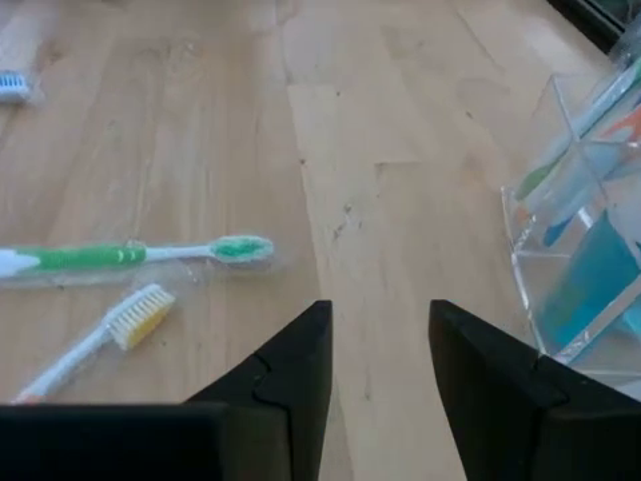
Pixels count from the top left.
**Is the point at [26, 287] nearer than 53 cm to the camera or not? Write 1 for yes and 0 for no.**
1

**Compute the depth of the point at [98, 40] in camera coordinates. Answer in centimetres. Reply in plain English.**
The point at [98, 40] appears at a camera distance of 37.3 cm.

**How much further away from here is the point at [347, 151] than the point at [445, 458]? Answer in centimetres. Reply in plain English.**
Along the viewing axis, the point at [347, 151] lies beyond the point at [445, 458] by 12.0 cm.

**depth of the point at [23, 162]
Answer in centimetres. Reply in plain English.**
From the viewpoint of this photo, the point at [23, 162] is 27.2 cm away.

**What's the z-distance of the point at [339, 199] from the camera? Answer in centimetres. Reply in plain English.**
The range from the camera to the point at [339, 199] is 25.9 cm.

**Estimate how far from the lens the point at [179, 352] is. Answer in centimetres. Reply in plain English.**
The point at [179, 352] has a depth from the camera of 19.5 cm.

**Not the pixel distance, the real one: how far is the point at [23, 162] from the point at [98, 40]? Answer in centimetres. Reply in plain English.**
The point at [23, 162] and the point at [98, 40] are 15.8 cm apart.

